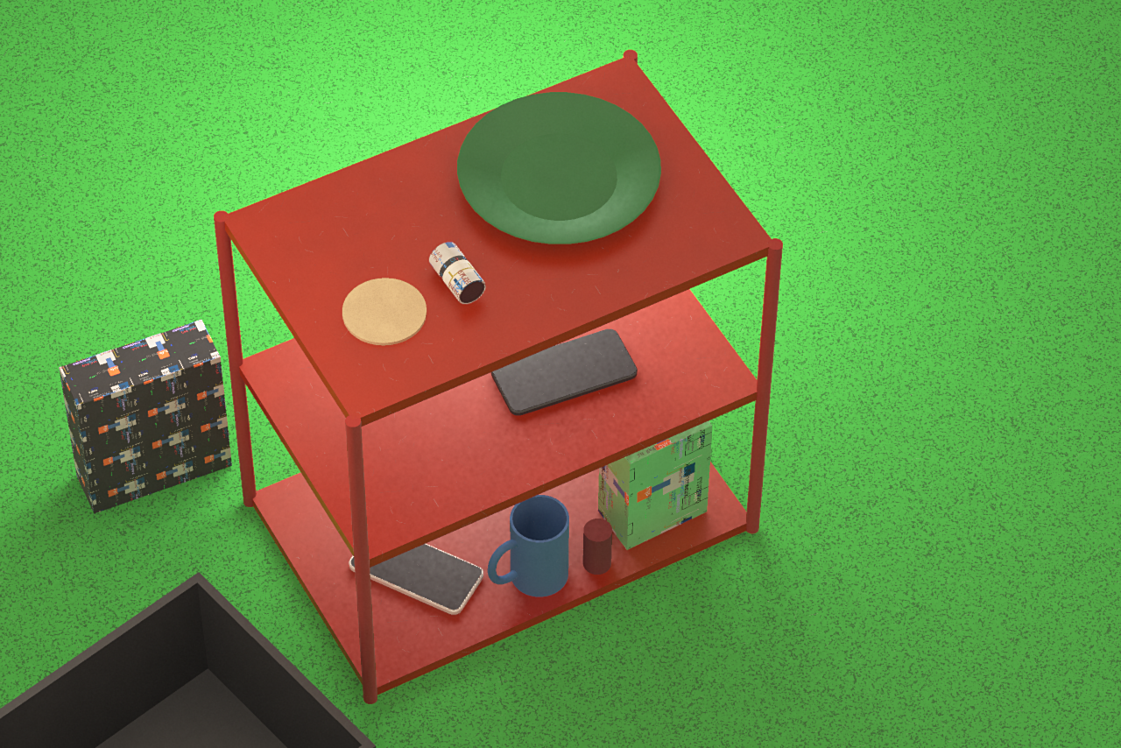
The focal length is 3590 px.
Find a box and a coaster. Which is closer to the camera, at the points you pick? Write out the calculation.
Box: at (146, 415), depth ~ 407.8 cm
Coaster: at (384, 311), depth ~ 370.4 cm
Comparison: 370.4 < 407.8
Closer to the camera: coaster
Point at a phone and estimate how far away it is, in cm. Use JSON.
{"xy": [429, 577], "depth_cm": 409.0}
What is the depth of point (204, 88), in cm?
459.5
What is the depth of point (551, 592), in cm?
408.2
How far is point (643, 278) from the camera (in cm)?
374.0
